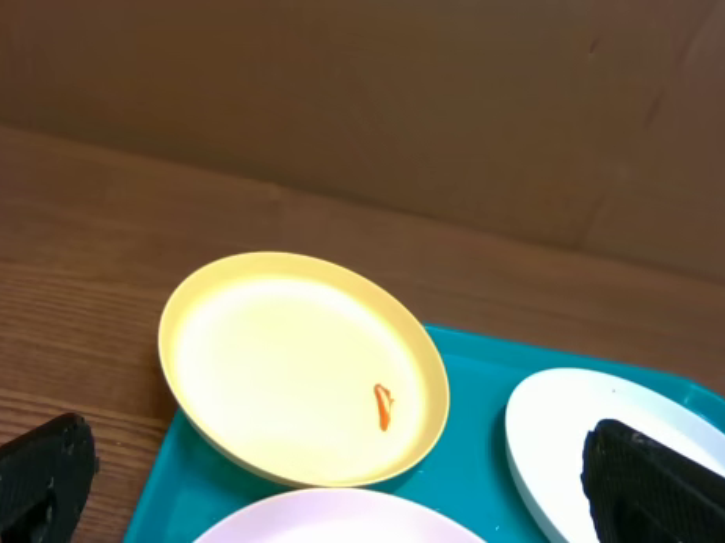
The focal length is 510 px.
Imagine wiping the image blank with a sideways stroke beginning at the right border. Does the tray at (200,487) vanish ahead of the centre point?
No

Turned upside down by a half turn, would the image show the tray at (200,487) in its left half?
No

